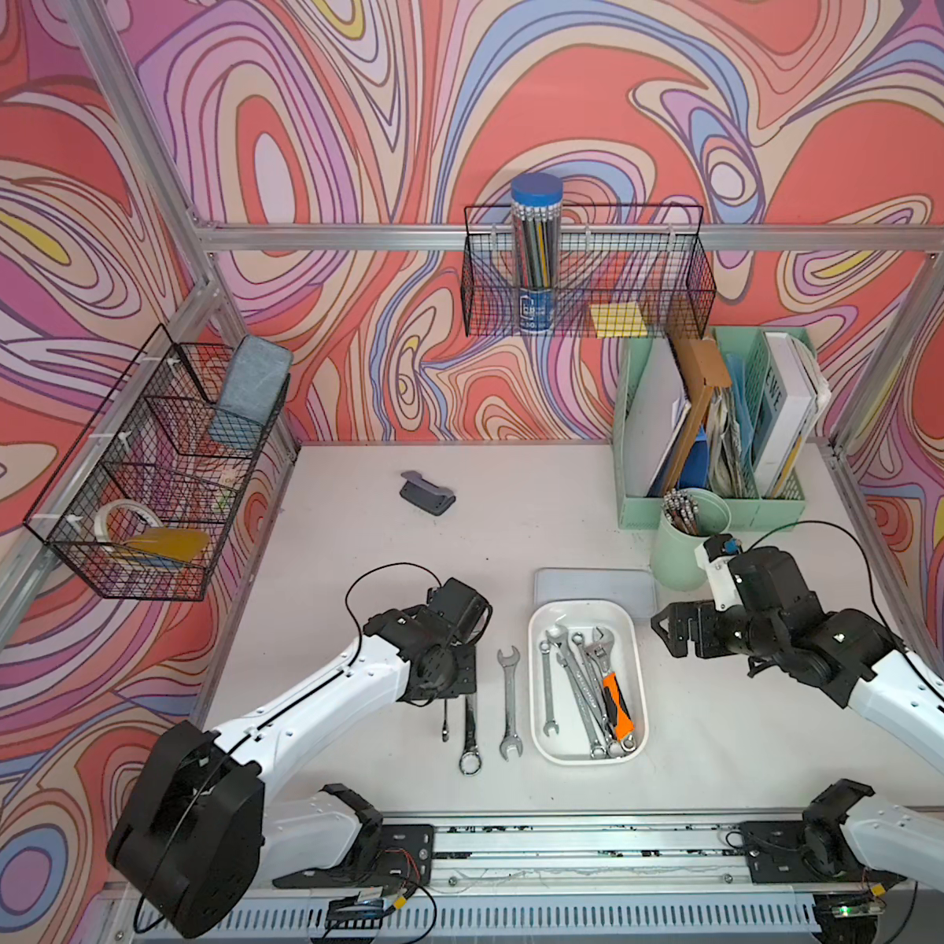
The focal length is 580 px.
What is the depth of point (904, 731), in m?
0.50
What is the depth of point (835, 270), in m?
0.97
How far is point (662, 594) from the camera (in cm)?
99.8
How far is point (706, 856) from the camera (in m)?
0.76
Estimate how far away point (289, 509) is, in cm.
113.6
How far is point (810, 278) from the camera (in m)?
1.00
